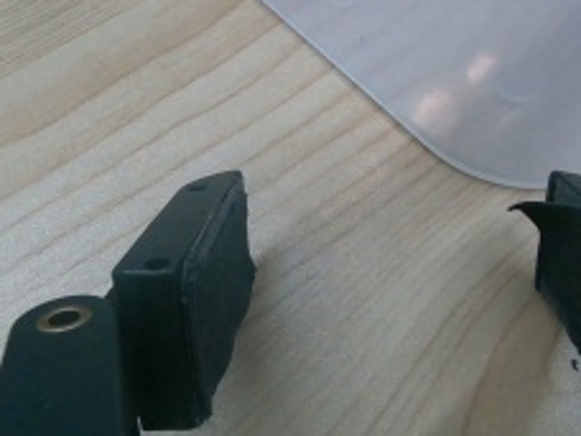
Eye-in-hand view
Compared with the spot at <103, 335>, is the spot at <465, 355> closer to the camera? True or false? False.
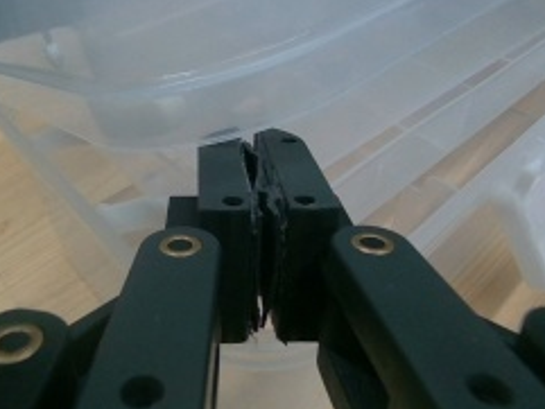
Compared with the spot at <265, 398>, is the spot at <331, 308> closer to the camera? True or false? True.
